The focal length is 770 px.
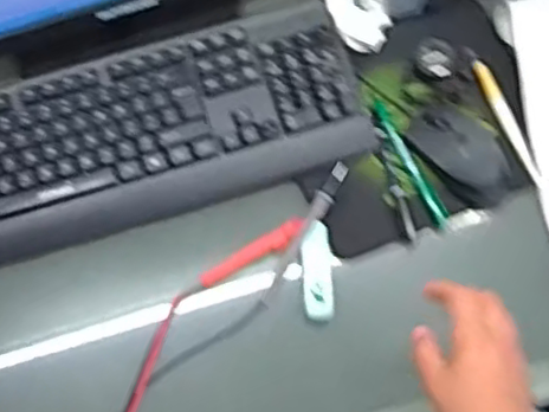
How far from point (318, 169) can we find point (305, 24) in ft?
0.473

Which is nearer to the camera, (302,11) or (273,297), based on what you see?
(273,297)

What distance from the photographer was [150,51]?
0.740m

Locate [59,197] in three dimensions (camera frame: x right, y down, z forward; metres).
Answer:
(-0.196, -0.008, 0.693)

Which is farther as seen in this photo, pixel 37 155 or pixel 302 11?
pixel 302 11

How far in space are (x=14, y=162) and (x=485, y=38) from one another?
47.9cm

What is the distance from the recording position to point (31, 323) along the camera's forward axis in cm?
76.9

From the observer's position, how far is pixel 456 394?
1.801 ft

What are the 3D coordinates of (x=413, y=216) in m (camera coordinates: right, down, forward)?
(0.128, 0.010, 0.738)

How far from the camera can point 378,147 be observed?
2.453ft

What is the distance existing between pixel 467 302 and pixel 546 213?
0.202 meters

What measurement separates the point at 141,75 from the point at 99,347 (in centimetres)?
29.1

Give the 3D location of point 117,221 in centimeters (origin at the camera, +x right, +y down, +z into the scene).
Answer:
(-14.8, 1.5, 72.2)

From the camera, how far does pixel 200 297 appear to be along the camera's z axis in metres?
0.691

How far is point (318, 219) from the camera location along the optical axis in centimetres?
71.0

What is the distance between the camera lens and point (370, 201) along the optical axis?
738 mm

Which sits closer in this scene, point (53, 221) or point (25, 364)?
point (53, 221)

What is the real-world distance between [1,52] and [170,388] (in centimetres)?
35.9

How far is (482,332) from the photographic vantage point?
22.42 inches

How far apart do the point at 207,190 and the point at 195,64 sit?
12.0 cm

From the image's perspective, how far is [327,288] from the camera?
27.15 inches
